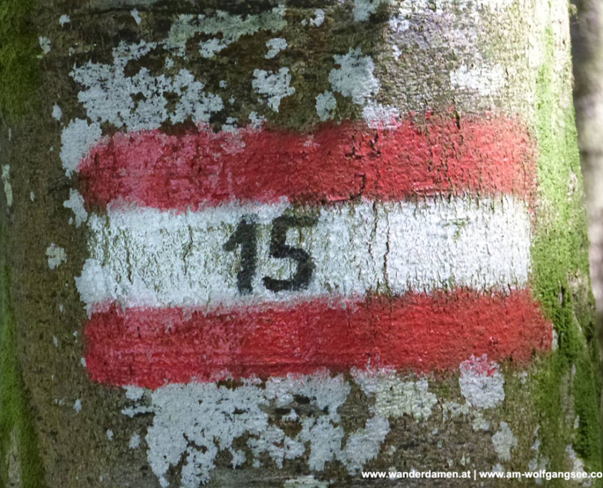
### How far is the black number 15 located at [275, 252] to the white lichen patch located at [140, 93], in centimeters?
approx 8.2 cm

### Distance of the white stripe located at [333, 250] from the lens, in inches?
The camera is 15.8 in from the white stripe located at [333, 250].

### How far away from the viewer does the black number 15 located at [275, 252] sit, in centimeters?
That's 40.2 cm.

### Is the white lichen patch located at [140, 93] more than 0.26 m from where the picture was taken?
Yes.

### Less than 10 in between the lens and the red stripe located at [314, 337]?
No.

